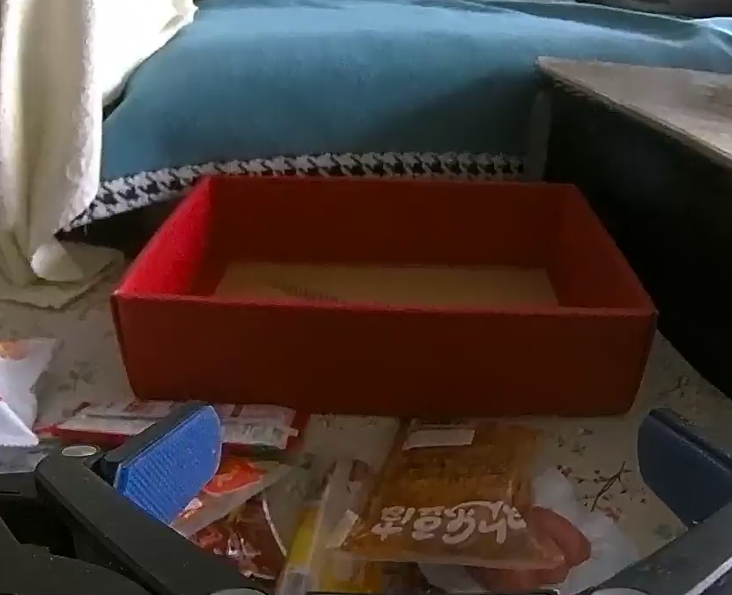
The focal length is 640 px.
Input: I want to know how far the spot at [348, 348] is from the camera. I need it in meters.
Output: 0.329
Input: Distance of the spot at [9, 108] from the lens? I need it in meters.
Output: 0.390
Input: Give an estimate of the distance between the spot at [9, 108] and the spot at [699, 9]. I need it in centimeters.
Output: 130.5
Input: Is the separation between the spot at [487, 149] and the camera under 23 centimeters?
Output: No.
